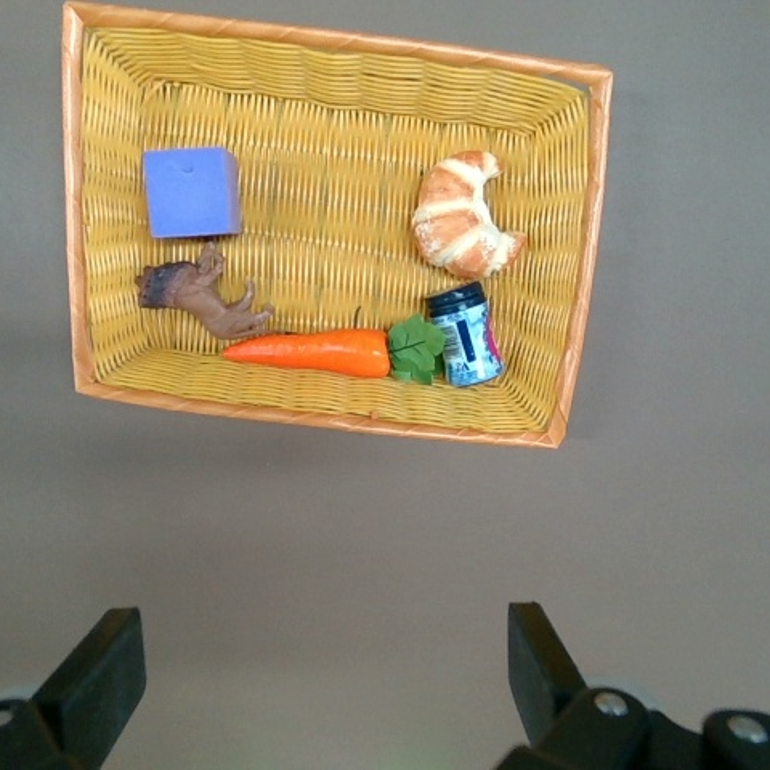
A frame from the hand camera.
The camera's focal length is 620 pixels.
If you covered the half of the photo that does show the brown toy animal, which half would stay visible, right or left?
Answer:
right
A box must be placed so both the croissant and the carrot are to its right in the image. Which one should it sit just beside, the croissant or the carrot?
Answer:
the carrot
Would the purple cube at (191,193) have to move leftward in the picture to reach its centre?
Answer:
no
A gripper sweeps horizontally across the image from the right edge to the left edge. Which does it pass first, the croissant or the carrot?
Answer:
the croissant
